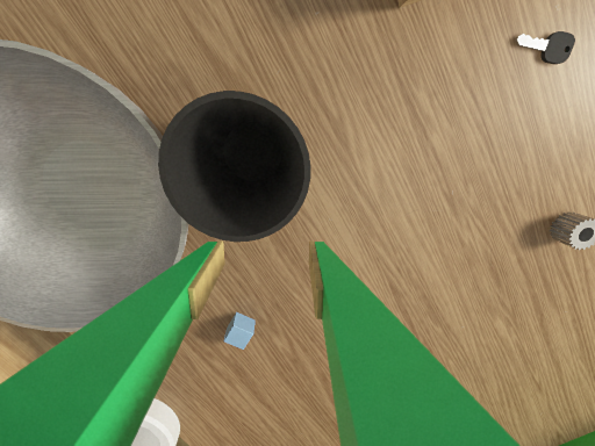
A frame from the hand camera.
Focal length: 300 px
depth at the cup at [234, 166] (m)	0.224
straight-line distance the key at [550, 45] to the gear at [571, 229] (m)	0.141
the key at [550, 45] distance from lens (m)	0.209
the cube at [239, 331] distance from viewpoint (m)	0.255
shallower of the spot at pixel [540, 251] and the spot at pixel [123, 174]	spot at pixel [123, 174]
depth margin the gear at [571, 229] over the spot at pixel [507, 16] (m)	0.036
